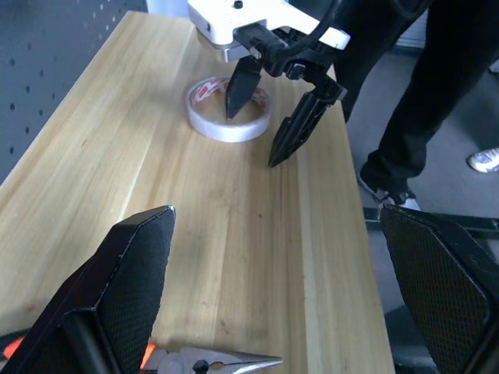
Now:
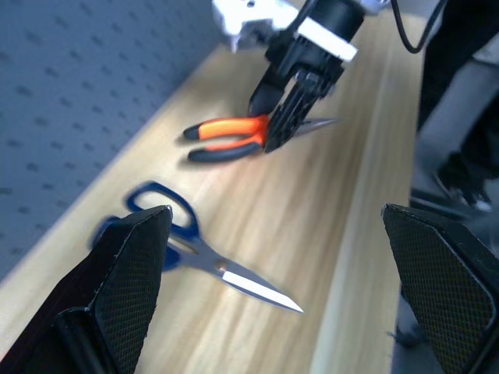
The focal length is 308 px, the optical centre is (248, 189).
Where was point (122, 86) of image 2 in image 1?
out of view
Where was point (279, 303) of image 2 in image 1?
out of view
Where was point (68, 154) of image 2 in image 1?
out of view
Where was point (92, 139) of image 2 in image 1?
out of view
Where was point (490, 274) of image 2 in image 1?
on the gripper
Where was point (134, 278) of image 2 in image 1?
on the gripper
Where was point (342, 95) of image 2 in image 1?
[252, 205]
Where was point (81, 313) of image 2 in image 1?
on the gripper
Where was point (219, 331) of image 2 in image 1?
out of view
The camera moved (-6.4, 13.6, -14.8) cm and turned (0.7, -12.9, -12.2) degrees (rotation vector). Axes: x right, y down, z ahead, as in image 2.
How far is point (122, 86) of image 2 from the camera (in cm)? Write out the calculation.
Same point in image 1: out of view, so can't triangulate
Depth ~ 29.2 cm
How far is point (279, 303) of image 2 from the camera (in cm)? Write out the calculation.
Same point in image 1: out of view, so can't triangulate
Depth ~ 22.5 cm
